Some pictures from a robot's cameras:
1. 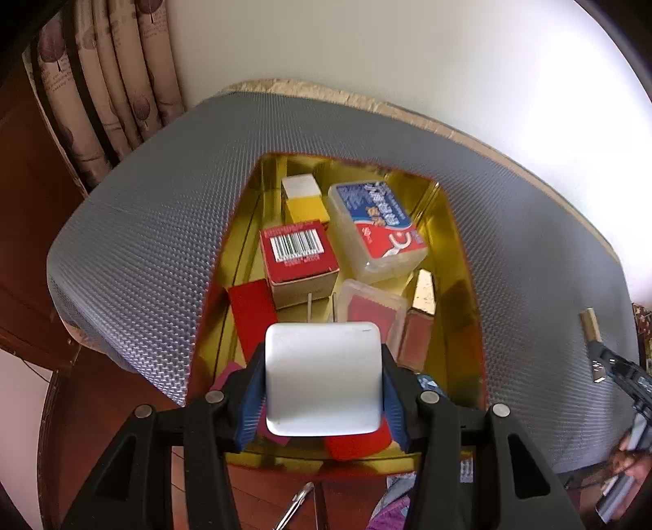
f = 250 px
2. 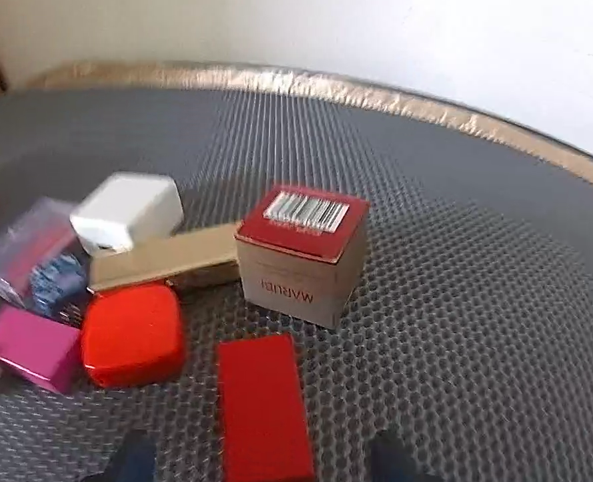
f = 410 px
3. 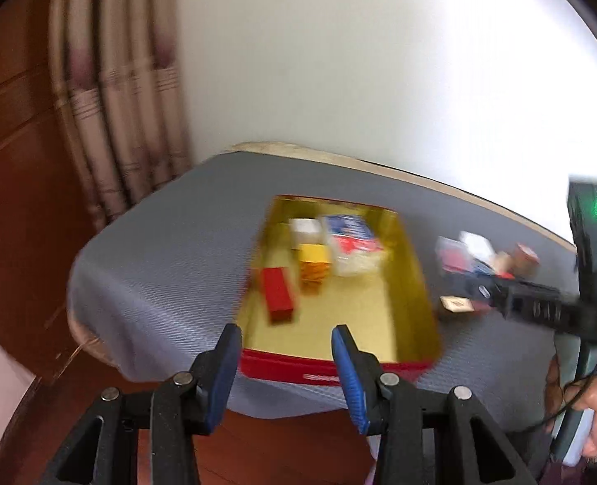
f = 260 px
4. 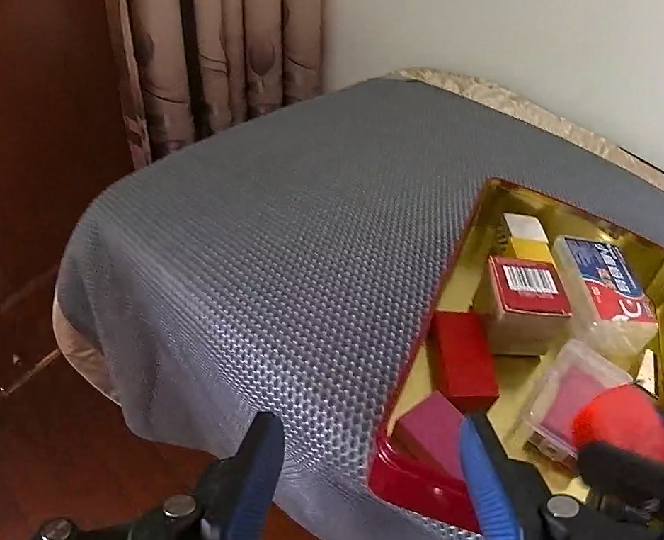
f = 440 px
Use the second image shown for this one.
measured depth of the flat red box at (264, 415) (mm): 129
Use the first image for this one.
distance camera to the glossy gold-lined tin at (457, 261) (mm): 180
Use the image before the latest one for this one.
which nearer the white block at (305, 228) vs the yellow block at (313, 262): yellow block
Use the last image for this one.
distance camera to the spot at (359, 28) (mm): 744
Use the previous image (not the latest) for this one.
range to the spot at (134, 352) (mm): 374
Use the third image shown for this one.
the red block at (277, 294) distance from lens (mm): 256
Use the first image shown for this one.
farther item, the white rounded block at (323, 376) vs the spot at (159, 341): spot at (159, 341)
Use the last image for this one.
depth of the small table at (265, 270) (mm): 303
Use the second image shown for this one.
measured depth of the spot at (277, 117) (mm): 331
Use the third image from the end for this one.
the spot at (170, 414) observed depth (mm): 142
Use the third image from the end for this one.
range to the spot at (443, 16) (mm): 342
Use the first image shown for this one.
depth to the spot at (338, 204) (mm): 204
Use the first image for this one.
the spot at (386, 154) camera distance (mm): 310
